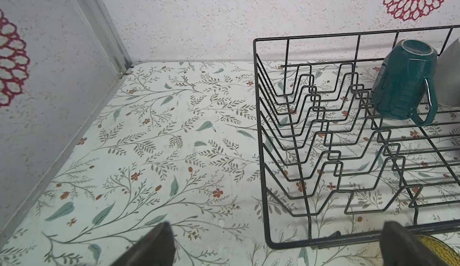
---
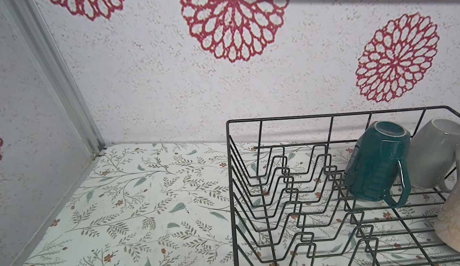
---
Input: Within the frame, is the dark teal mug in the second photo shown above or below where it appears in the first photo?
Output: below
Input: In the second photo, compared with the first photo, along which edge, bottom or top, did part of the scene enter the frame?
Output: top
